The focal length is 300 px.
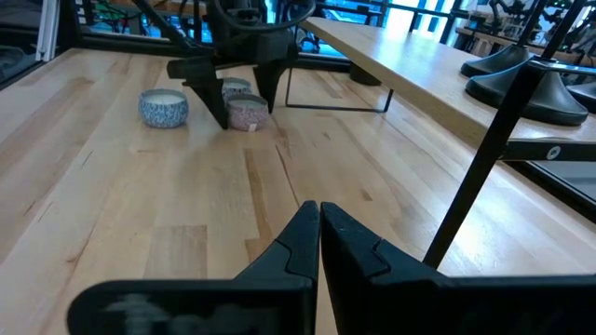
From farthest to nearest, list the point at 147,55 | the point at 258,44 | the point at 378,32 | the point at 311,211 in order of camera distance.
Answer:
the point at 147,55 → the point at 378,32 → the point at 258,44 → the point at 311,211

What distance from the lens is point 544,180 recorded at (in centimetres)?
42.4

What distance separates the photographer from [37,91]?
0.428 meters

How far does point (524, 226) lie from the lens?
33.2 cm

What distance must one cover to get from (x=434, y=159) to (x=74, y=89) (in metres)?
0.545

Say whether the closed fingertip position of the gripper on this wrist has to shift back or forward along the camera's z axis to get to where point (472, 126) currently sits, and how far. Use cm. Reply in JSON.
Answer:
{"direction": "forward", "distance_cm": 4.6}

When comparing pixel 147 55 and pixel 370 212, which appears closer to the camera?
pixel 370 212

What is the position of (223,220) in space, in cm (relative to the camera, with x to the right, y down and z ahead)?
(-6.4, 4.7, 27.0)

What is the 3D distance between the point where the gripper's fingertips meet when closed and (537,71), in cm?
10.6

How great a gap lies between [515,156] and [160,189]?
280 mm

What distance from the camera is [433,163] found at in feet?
1.410

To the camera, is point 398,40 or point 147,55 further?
point 147,55

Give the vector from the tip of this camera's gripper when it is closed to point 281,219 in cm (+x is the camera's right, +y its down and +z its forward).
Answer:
(-2.4, 3.0, 17.4)

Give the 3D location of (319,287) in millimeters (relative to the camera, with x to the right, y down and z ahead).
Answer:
(17, 89, 224)

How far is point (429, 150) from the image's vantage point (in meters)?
0.465

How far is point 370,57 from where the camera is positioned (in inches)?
9.96

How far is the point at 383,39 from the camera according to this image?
369 millimetres

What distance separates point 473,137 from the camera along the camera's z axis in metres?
0.155

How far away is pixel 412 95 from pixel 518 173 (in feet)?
1.155

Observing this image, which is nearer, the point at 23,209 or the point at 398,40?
the point at 23,209

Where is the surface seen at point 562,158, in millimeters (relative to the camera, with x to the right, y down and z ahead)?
(136, -4, 154)

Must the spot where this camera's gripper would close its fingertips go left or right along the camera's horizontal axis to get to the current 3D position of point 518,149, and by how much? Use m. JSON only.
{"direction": "right", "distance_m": 0.095}

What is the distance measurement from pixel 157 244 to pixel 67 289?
0.200ft

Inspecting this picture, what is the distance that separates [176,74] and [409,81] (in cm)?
26.5

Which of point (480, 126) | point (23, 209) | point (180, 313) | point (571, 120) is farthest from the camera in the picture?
point (23, 209)

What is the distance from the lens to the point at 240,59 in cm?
38.8
